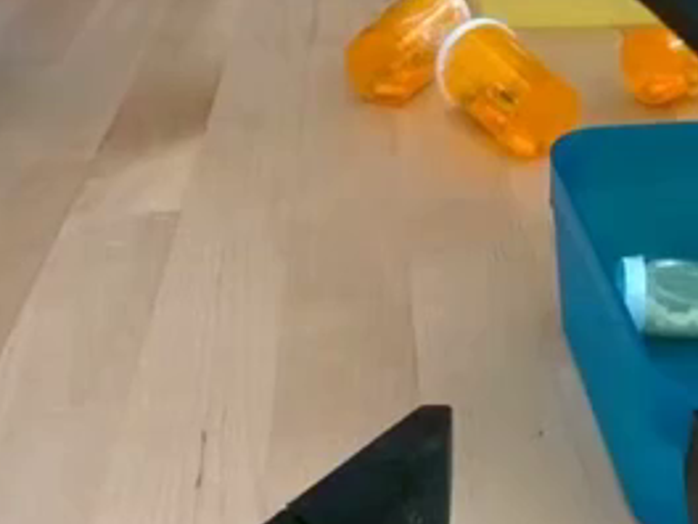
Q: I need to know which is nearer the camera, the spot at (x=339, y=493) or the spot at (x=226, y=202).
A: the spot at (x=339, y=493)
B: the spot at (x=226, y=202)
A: A
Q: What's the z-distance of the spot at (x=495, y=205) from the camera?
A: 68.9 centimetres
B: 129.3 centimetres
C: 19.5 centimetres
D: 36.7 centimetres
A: D
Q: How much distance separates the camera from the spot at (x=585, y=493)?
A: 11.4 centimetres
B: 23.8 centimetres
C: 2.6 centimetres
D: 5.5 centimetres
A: B
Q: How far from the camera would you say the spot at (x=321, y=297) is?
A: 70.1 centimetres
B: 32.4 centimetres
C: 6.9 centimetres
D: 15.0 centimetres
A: B
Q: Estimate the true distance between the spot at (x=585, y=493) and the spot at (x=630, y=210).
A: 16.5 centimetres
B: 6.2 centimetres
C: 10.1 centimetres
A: C
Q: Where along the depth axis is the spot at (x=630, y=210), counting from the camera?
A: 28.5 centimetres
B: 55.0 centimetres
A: A
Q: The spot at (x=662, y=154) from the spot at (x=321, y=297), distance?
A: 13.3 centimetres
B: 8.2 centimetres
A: A
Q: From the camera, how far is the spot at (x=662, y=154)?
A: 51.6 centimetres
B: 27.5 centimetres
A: B
